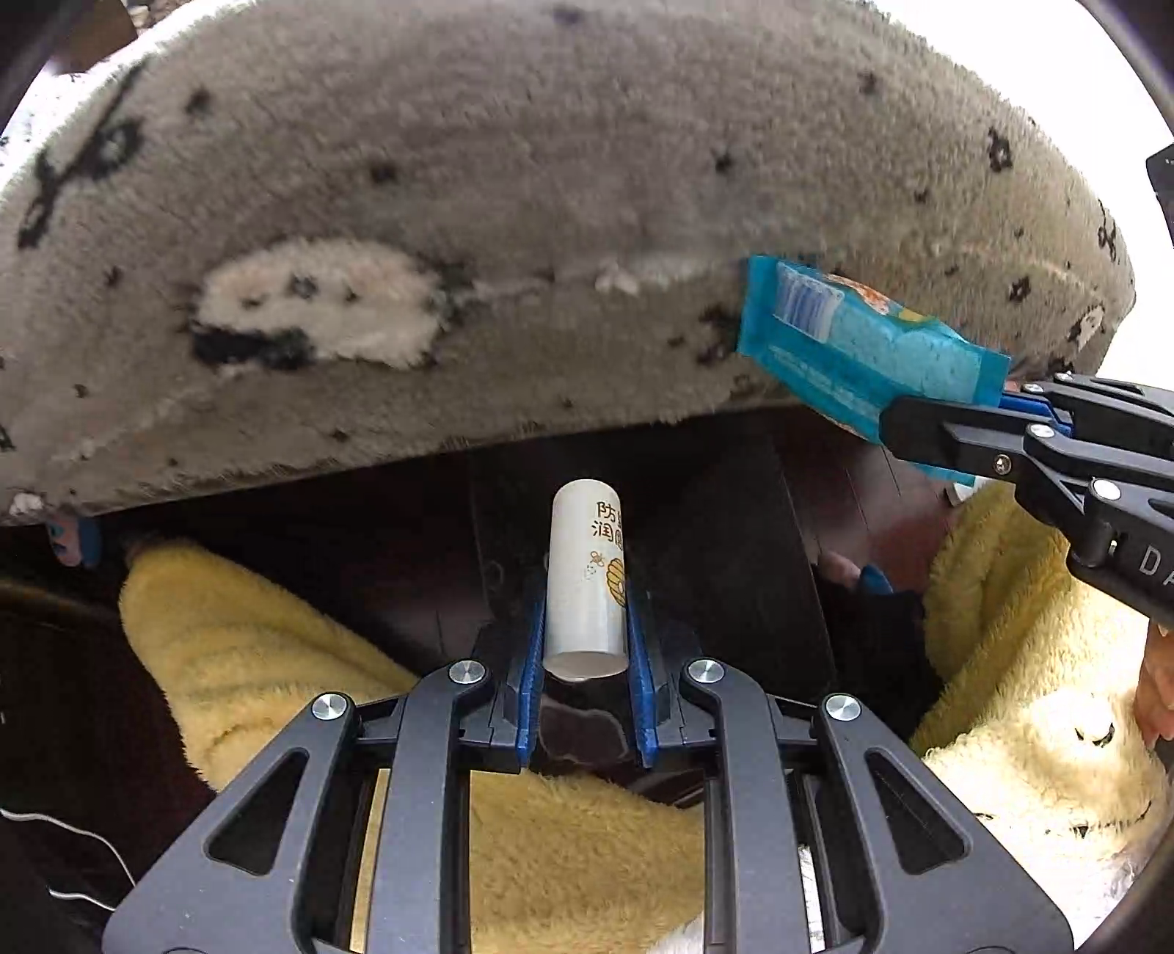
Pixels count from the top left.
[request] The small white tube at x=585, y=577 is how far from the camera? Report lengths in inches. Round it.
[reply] About 4 in.
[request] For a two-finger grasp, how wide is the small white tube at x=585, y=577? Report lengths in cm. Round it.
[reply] About 2 cm.
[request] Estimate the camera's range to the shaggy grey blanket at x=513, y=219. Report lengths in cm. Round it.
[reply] About 11 cm.
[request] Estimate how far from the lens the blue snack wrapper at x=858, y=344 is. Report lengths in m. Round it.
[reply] About 0.11 m.
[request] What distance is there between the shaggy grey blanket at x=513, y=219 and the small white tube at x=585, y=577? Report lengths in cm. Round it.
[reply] About 10 cm.
